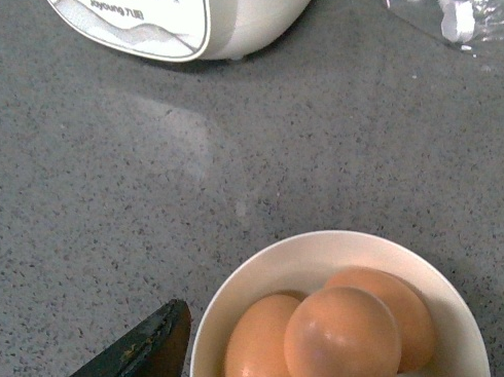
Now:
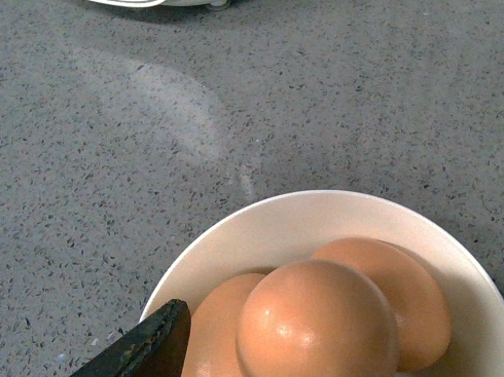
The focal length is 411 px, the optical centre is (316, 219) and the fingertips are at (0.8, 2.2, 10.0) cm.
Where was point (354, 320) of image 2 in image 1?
[373, 330]
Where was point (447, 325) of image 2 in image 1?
[433, 338]
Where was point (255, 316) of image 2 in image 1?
[301, 327]
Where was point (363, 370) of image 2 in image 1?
[378, 364]
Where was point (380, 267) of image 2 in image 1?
[384, 293]
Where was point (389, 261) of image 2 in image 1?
[390, 288]
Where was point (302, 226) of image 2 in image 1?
[319, 259]
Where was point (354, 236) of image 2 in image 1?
[360, 267]
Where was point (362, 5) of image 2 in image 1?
[360, 66]
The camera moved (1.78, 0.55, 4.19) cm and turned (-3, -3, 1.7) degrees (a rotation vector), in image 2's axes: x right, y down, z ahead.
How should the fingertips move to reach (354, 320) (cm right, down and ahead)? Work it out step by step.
Same point in image 1: (373, 330)
Lens distortion: small
Without the rotation = (373, 330) rotated by (3, 3, -1.7) degrees = (397, 306)
Shift in x = 397 - 354 = 43 px
Pixels from centre = 397 - 316 = 81 px
Depth = (focal length * move right - pixels from centre * move ahead) / shift = (411 * 1.78 - 81 * 4.19) / 43 = (731.58 - 339.39) / 43 = 392.19 / 43 = 9.1 cm
Right of the camera = (x - centre x) * depth / focal length = (354 - 316) * 9.1 / 411 = 0.8 cm
Down from the camera = (y - centre y) * depth / focal length = (320 - 219) * 9.1 / 411 = 2.2 cm
Offset = (right, down, depth) - fingertips = (0.8, 2.2, 9.1) - (0.8, 2.2, 10.0) = (0.0, 0.0, -0.9) cm
If I closed now, would that point be between the fingertips? yes
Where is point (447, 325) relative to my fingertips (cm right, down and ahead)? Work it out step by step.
Same point in image 1: (433, 338)
Lens distortion: small
Without the rotation = (433, 338) rotated by (3, 3, -1.7) degrees = (458, 313)
Shift in y = 313 - 325 = -12 px
Pixels from centre = 313 - 219 = 94 px
Depth = (focal length * move down - pixels from centre * move ahead) / shift = (411 * 0.55 - 94 * 4.19) / (-12) = (226.05 - 393.86) / (-12) = -167.81 / (-12) = 14.0 cm
Right of the camera = (x - centre x) * depth / focal length = (447 - 316) * 14.0 / 411 = 4.5 cm
Down from the camera = (y - centre y) * depth / focal length = (325 - 219) * 14.0 / 411 = 3.6 cm
Offset = (right, down, depth) - fingertips = (4.5, 3.6, 14.0) - (0.8, 2.2, 10.0) = (3.7, 1.4, 4.0) cm
If I closed now, would that point be between the fingertips? no
